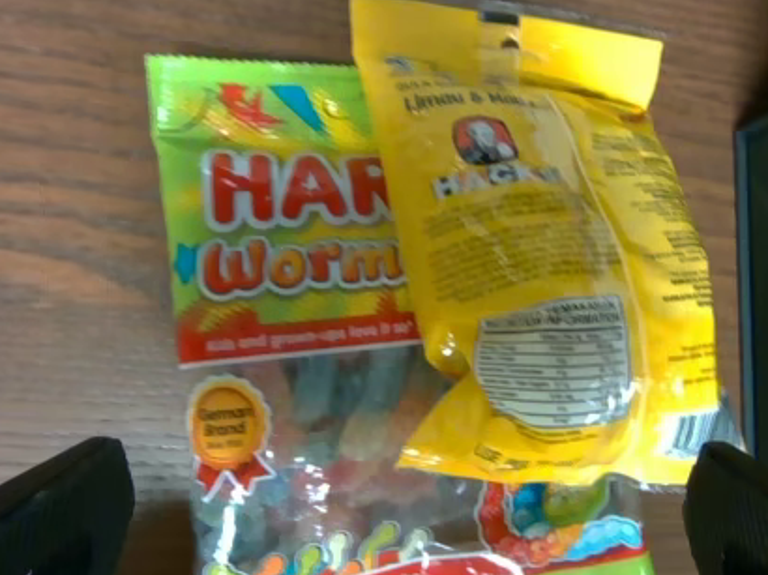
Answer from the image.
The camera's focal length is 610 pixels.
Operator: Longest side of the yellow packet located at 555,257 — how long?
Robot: Somewhere around 14.9cm.
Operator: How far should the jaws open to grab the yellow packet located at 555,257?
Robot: Probably around 8.2cm.
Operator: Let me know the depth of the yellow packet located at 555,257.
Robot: Estimated at 15.0cm.
